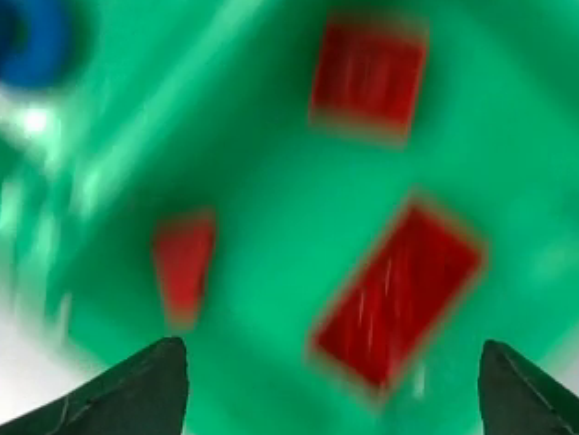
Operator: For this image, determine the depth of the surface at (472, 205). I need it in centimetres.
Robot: It's roughly 24.4 cm from the lens.
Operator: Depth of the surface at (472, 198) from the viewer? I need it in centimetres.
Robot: Estimated at 24.4 cm.
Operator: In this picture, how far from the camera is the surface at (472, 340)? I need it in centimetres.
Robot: It's roughly 21.2 cm from the lens.
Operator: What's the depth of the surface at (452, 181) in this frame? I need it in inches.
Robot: It's about 9.6 in away.
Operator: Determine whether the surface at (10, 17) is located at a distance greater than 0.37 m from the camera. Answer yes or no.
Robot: no
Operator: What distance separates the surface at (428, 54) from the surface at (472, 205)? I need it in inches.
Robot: Straight line: 2.1 in.
